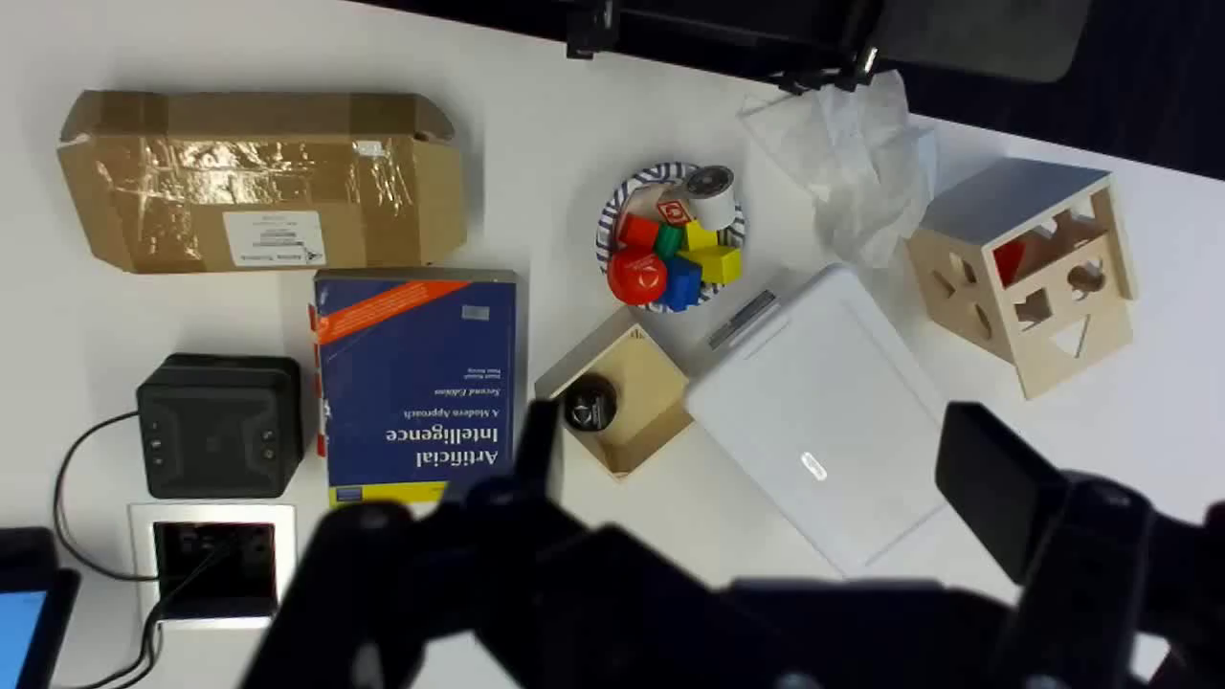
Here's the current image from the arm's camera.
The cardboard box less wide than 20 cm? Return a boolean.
true
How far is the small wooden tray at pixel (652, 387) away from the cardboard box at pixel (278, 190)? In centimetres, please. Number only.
41.5
